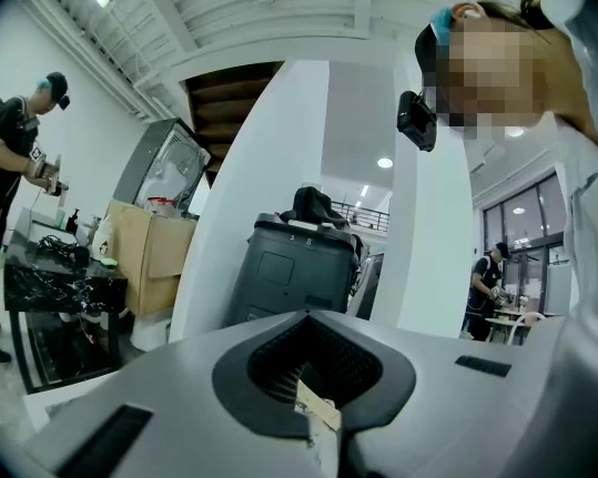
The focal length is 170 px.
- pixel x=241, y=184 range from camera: 35 inches
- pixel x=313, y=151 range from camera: 95 inches
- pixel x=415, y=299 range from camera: 14 inches
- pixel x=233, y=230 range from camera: 37 inches
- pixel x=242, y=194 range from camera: 37 inches
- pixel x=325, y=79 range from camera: 77 inches
